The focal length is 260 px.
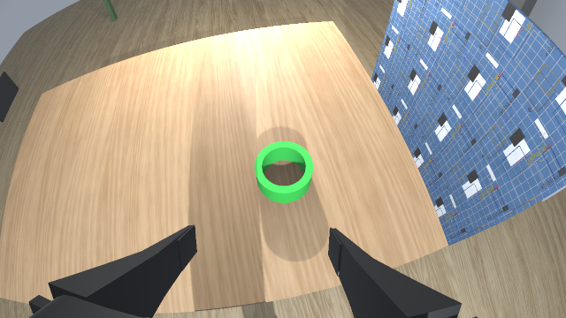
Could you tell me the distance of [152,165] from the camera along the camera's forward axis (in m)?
0.500

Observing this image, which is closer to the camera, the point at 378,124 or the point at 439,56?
the point at 378,124

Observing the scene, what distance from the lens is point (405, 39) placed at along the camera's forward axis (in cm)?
73.8

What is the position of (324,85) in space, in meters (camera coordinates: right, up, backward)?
(0.101, 0.181, -0.605)

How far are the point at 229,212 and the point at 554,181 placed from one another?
657 mm

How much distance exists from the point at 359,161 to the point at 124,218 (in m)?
0.491

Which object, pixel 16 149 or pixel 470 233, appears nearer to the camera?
pixel 470 233

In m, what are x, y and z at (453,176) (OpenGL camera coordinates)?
(0.510, -0.052, -0.653)

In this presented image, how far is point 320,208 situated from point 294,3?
2.320 m

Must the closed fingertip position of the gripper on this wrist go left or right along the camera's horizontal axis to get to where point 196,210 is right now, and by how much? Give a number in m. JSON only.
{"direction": "left", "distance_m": 0.148}

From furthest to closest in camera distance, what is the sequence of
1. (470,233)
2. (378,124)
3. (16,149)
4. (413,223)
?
(16,149) → (470,233) → (378,124) → (413,223)

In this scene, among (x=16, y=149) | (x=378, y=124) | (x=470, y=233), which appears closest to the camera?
(x=378, y=124)

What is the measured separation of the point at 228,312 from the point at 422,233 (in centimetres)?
88.7

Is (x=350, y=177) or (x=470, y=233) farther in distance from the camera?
(x=470, y=233)

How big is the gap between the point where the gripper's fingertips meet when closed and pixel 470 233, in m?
0.741

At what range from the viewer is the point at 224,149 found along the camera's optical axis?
517mm

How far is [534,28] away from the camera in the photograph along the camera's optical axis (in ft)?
0.911

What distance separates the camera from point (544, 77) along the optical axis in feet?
0.959

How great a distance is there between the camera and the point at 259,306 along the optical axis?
3.154 ft

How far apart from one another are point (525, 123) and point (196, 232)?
70.3 cm

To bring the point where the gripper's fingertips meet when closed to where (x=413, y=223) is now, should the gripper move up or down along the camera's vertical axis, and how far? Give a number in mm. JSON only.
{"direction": "down", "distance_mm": 75}

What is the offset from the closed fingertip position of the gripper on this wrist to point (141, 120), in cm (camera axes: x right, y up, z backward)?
(-33.8, 14.1, -42.4)

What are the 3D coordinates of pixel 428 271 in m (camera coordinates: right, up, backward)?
(0.690, -0.535, -1.003)

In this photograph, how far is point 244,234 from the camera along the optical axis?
1.414 feet

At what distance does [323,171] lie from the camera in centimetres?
49.0

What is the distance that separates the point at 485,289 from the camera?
3.011 ft

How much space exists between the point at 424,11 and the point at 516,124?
42.5cm
